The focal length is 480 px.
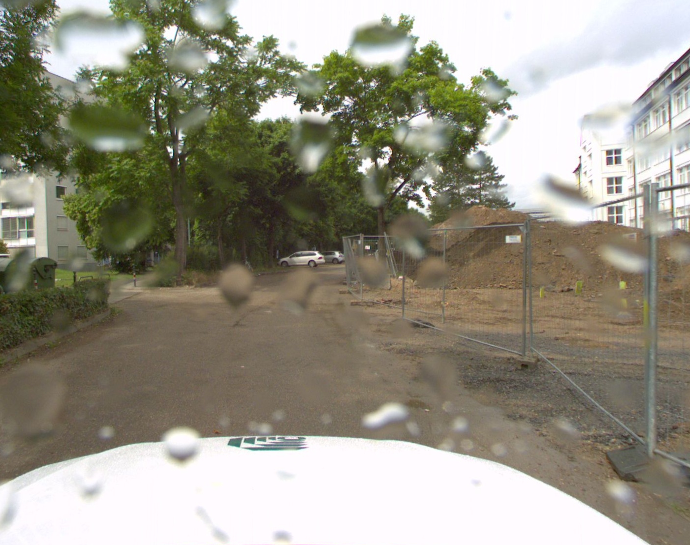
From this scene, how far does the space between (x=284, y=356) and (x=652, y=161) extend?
69569 millimetres

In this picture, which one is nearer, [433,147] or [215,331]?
[215,331]

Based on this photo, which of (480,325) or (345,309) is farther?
(345,309)

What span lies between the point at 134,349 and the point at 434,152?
14314 mm

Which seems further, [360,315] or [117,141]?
[360,315]

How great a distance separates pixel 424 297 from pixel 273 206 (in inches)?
820

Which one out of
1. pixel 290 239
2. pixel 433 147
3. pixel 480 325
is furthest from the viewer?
pixel 290 239

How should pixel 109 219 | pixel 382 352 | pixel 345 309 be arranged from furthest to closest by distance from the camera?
pixel 109 219 > pixel 345 309 > pixel 382 352

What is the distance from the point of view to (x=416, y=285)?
63.9 feet

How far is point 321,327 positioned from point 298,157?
23114 millimetres

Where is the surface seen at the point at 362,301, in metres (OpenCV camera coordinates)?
(0.40, 0.82, 13.90)

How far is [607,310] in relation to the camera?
12.0 meters

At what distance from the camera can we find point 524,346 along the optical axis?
7.30m

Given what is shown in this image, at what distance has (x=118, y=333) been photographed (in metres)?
8.64

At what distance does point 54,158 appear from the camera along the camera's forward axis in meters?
8.86

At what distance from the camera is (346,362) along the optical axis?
6.87m

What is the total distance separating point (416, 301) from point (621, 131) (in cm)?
7132

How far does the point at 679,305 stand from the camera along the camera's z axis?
12.0m

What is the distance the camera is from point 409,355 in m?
7.38

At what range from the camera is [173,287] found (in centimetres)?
1912

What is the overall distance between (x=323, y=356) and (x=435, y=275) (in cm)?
1407

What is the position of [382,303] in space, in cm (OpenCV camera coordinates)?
(92, 86, 1379)

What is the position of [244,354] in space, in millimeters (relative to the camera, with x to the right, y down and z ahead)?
(-1551, 1230, 7114)
